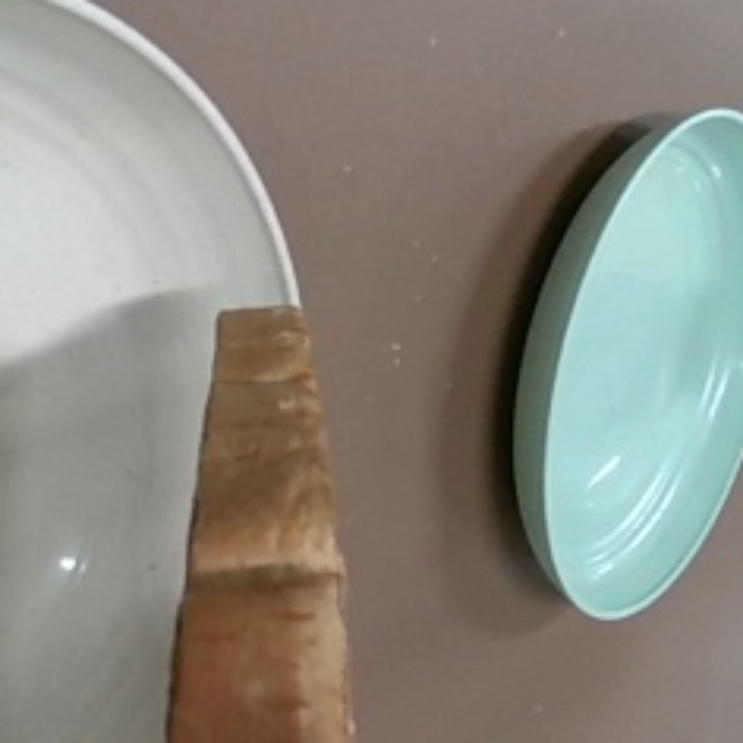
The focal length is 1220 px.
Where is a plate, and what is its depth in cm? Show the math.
Pixel: (656, 319)
Opposite edges: (584, 608), (709, 110)
Size in pixels = √((709 − 584)² + (608 − 110)²) = 513 px
True size ≈ 19.9 cm
Depth = focal length × true size ÷ size in pixels = 1220 × 19.9 ÷ 513 = 47.3 cm
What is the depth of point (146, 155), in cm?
26.3
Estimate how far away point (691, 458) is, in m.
0.554
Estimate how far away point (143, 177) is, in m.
0.265
